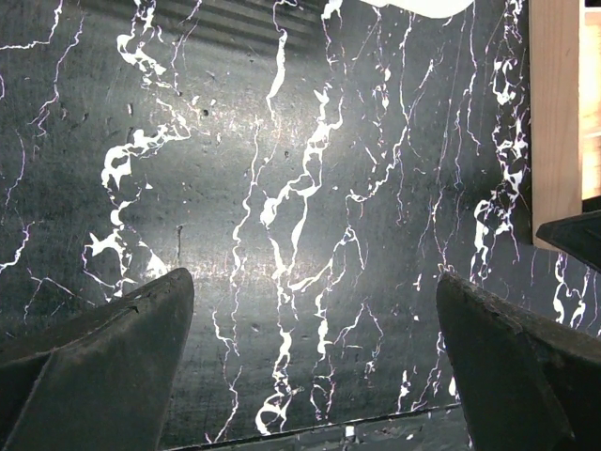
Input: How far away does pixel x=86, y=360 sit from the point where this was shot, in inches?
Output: 3.3 inches.
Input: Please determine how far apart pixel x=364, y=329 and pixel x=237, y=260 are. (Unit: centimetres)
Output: 13.4 centimetres.
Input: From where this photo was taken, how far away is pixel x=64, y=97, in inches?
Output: 9.7 inches.
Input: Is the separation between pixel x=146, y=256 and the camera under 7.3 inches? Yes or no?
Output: No.
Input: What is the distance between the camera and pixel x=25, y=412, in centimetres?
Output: 6.6 centimetres.
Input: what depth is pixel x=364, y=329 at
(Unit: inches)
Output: 14.0 inches.
